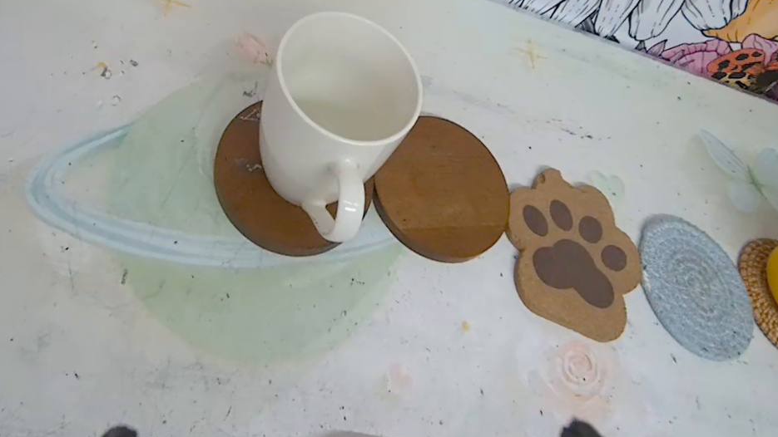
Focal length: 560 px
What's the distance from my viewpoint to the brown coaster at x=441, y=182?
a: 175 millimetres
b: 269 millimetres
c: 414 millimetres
c
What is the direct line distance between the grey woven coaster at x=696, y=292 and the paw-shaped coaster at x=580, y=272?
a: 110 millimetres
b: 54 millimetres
a
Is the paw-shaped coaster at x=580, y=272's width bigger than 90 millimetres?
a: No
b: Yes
b
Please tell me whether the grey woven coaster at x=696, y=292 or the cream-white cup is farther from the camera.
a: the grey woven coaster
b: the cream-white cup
a
